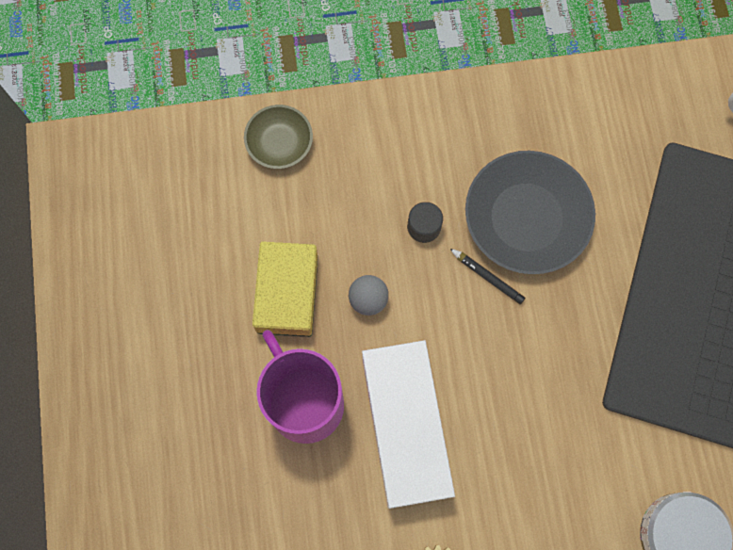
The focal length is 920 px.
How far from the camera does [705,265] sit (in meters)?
0.992

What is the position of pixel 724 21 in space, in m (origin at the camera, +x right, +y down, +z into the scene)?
(0.798, -0.567, 2.059)

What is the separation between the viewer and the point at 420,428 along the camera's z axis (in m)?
0.910

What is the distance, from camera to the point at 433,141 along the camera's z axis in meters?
1.041

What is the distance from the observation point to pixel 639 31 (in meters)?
2.052

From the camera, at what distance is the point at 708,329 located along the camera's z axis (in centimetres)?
97.3

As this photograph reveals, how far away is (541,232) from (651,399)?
0.694ft

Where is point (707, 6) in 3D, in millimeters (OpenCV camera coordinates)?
(764, -603, 2069)

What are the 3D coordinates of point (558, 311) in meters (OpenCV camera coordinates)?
(0.206, 0.039, 0.991)

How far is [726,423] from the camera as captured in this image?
94.9 centimetres

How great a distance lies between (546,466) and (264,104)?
0.506 meters

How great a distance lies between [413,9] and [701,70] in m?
1.097

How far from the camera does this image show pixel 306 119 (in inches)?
40.43

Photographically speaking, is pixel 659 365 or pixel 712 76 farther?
pixel 712 76

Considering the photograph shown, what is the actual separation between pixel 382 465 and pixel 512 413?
0.155m

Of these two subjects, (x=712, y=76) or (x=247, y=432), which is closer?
(x=247, y=432)

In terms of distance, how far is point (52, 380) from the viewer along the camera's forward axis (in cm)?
97.0

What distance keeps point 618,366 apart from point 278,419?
359 millimetres

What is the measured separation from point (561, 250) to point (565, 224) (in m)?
0.034

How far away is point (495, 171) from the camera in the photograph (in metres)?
1.013
